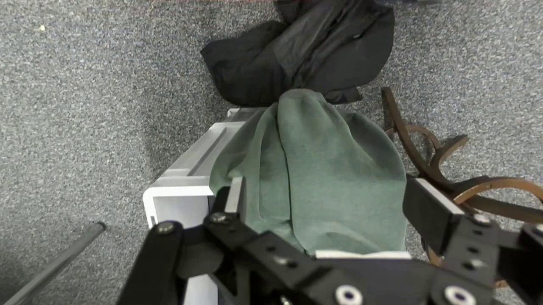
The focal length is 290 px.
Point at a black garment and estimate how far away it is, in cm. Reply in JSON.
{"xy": [314, 55], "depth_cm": 88.3}
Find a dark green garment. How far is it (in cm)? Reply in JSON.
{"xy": [318, 144], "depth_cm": 44.7}
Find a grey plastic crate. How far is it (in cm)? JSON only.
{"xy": [183, 180], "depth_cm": 46.3}
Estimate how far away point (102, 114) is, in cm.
116.8
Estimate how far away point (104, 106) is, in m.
1.157
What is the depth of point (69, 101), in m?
1.158
